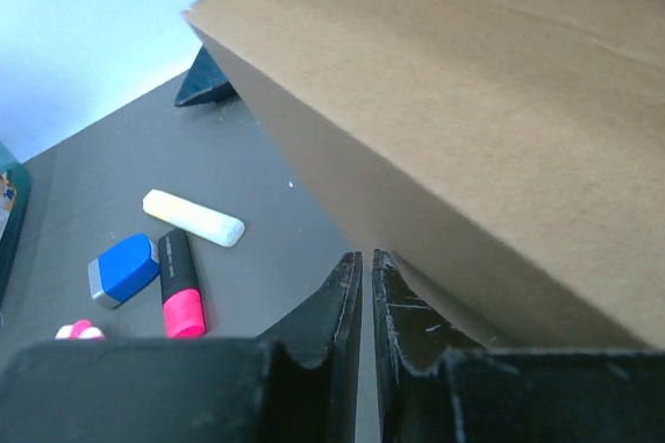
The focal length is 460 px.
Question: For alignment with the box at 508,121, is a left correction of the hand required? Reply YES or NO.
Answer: NO

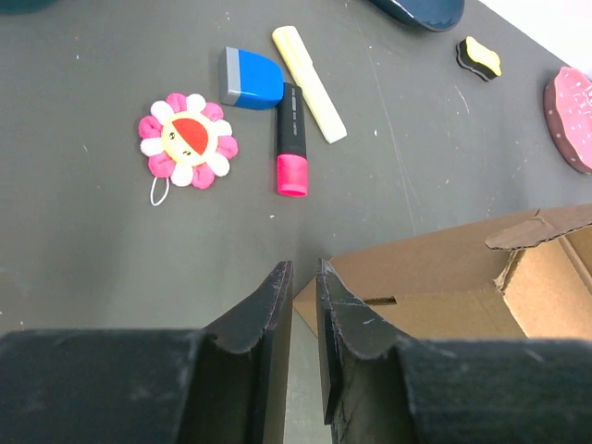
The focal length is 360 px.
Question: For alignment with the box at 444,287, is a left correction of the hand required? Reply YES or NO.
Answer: NO

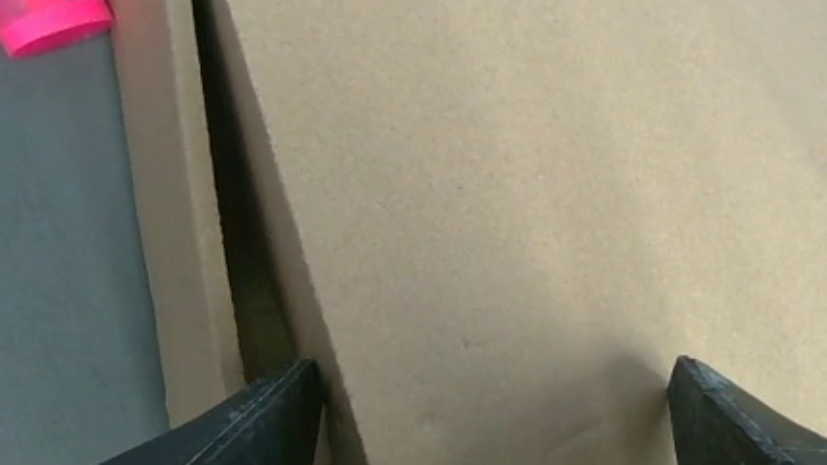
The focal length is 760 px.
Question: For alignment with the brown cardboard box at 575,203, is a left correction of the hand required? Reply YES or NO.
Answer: NO

